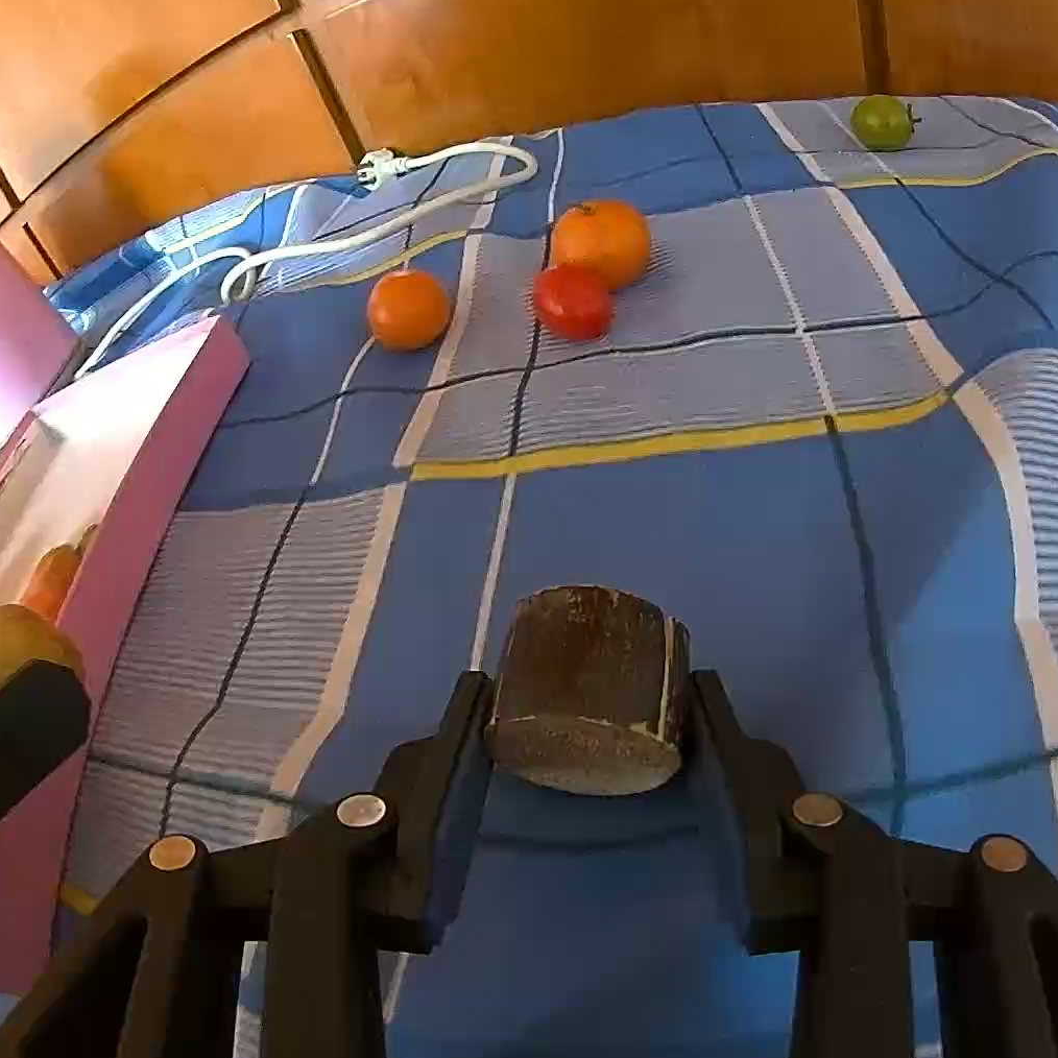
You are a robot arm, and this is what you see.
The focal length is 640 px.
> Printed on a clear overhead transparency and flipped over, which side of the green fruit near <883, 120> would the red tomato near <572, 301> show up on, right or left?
right
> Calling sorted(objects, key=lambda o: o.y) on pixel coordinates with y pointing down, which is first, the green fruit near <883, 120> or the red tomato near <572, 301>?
the green fruit
